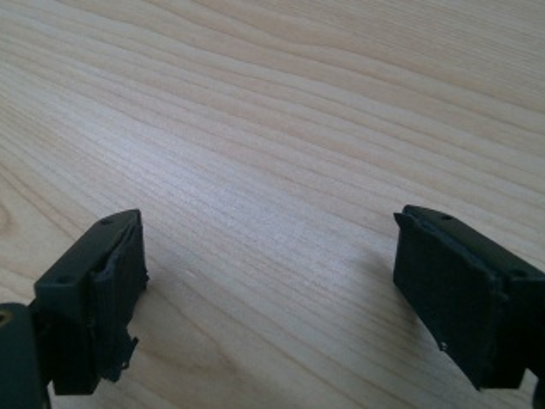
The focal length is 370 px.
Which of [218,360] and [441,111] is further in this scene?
[441,111]

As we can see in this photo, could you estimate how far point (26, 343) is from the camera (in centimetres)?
5.1

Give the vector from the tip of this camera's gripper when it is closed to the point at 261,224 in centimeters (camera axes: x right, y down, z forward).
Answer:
(-0.2, 0.0, 0.5)

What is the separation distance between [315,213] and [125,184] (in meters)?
0.06

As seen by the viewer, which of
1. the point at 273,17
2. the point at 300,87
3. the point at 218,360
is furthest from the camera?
the point at 273,17

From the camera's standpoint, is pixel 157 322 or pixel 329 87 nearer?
pixel 157 322

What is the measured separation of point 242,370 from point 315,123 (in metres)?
0.09

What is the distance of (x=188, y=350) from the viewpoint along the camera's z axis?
0.325 feet

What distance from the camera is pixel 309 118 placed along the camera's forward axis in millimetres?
139

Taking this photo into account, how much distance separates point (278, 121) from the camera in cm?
13.7

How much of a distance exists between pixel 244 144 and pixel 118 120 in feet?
0.16

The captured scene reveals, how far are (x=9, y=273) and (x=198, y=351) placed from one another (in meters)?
0.06

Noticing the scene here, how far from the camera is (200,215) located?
0.386ft

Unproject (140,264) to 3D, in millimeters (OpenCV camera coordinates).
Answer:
(-34, 16, 93)

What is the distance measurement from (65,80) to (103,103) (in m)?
0.02

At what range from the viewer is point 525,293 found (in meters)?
0.07

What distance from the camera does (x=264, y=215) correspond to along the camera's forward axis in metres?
0.12

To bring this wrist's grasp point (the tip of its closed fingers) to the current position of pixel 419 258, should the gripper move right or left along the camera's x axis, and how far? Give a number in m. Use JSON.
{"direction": "right", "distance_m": 0.034}

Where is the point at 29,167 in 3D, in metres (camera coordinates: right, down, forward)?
(-0.084, -0.013, 0.121)

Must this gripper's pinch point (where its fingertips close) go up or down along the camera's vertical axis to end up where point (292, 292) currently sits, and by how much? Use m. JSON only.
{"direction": "down", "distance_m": 0.019}

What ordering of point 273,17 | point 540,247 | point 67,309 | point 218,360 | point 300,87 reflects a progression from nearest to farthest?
1. point 67,309
2. point 218,360
3. point 540,247
4. point 300,87
5. point 273,17

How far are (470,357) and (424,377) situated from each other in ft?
0.11

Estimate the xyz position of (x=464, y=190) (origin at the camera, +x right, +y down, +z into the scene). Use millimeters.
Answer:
(64, -5, 130)

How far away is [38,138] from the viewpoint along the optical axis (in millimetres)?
126

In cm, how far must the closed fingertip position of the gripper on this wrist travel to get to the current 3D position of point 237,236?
1.1

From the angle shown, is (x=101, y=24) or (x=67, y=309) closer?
(x=67, y=309)

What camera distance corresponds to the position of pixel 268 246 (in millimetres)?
115
